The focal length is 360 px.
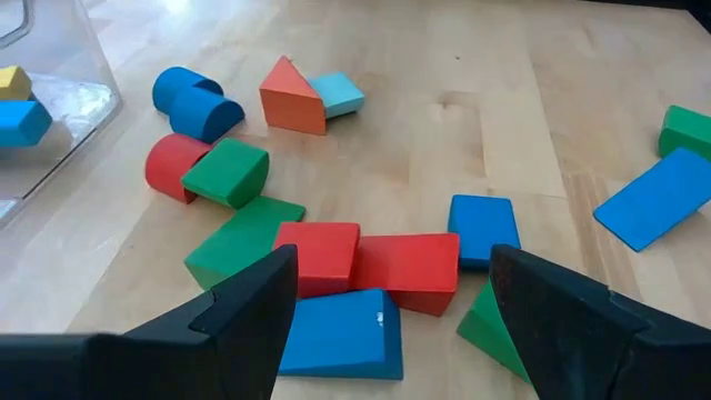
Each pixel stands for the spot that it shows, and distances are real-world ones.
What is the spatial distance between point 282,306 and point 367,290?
0.059 metres

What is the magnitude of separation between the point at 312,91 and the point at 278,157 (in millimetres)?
46

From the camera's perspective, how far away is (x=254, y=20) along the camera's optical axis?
34.0 centimetres

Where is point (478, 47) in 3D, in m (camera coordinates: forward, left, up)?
(0.322, -0.108, 0.141)

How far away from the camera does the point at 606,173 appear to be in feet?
0.738

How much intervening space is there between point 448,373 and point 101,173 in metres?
0.218

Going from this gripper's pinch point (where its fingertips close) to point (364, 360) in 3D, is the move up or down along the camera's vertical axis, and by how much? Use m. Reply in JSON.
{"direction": "down", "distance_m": 0.037}

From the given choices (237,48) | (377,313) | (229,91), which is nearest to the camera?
(377,313)

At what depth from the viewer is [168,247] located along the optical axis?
0.181 m

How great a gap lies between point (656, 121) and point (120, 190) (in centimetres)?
36.2

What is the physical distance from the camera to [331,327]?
140mm

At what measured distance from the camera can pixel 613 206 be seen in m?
0.202

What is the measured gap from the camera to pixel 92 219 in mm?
190

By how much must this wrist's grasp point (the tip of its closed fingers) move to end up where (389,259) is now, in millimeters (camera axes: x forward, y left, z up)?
(53, -4, -6)

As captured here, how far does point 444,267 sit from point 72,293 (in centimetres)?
16.9

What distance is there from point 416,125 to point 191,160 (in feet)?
0.475

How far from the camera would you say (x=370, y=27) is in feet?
1.109

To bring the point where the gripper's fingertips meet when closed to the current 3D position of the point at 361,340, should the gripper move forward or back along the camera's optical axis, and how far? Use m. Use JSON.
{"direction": "forward", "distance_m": 0.024}

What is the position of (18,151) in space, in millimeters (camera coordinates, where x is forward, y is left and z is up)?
(214, 204, 32)

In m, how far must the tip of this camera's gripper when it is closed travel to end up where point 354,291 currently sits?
0.046

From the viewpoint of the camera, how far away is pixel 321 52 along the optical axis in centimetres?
30.6

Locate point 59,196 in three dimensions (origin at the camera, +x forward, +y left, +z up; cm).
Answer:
(20.0, 16.8, 0.5)

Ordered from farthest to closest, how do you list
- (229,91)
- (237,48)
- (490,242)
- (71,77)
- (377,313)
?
(237,48) > (229,91) > (71,77) > (490,242) > (377,313)

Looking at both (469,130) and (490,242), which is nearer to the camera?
(490,242)

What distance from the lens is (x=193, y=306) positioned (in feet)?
0.224

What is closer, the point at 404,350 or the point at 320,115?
the point at 404,350
